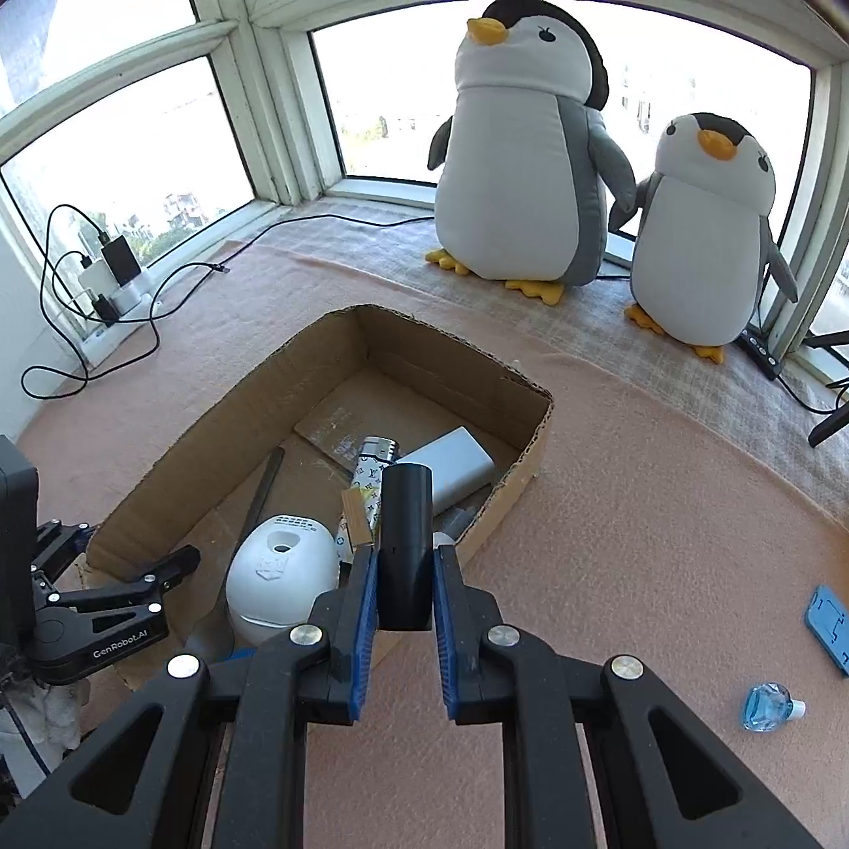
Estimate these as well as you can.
Which sits in front relative to the camera, the cardboard box located at (368, 369) or the black cylinder located at (407, 555)?
the black cylinder
Tell me if the black cylinder located at (407, 555) would slide into a 3.1 cm opening without touching the sides.
yes
